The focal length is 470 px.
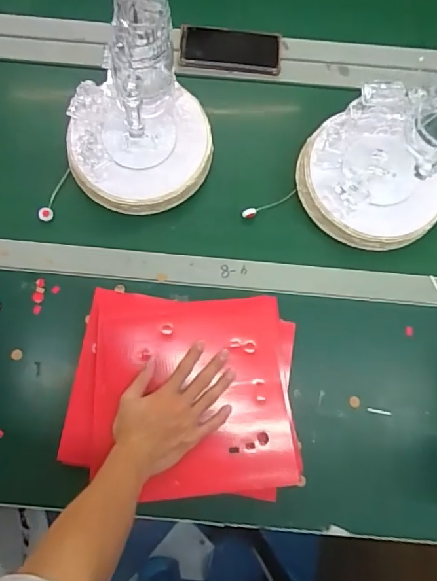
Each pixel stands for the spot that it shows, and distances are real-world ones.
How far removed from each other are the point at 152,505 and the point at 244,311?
267 millimetres

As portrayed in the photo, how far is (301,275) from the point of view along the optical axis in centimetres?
68.1

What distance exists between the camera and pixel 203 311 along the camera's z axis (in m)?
0.64

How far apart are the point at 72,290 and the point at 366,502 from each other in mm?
464

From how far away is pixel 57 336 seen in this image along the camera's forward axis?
0.62m

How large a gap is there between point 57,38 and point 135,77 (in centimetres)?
34.8

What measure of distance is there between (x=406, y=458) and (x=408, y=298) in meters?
0.21

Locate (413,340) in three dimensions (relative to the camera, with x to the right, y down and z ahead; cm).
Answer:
(26.4, 6.5, 68.5)

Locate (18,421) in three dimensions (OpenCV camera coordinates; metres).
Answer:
(-0.259, 0.166, 0.598)

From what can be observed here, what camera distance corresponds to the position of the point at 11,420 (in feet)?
1.96

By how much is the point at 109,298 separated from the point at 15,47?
0.44 metres

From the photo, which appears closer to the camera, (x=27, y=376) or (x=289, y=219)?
(x=27, y=376)

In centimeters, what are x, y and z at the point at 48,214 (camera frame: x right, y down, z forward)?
(-24.5, -11.0, 65.0)

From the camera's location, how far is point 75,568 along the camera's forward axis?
348 millimetres

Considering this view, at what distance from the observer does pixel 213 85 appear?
2.419 feet

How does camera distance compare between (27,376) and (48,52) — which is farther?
(48,52)

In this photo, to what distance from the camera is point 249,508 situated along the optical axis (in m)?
0.61

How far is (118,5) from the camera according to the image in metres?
0.41

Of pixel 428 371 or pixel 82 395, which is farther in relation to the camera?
pixel 428 371

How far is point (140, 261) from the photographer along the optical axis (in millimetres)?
656

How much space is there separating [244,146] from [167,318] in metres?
0.36
